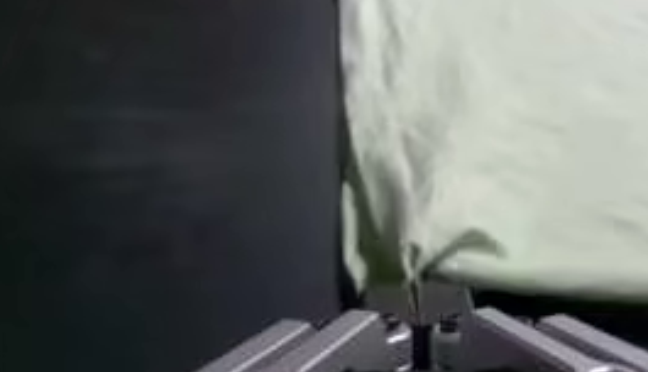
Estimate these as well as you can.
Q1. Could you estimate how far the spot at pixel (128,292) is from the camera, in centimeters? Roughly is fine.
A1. approx. 25 centimeters

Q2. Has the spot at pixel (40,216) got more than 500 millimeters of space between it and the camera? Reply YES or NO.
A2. NO

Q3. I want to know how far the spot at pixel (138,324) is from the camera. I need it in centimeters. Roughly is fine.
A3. approx. 24 centimeters

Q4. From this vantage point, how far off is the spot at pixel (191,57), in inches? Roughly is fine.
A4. approx. 14 inches

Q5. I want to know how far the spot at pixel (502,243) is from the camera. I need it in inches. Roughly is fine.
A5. approx. 11 inches

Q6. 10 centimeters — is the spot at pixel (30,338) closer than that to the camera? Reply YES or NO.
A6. NO

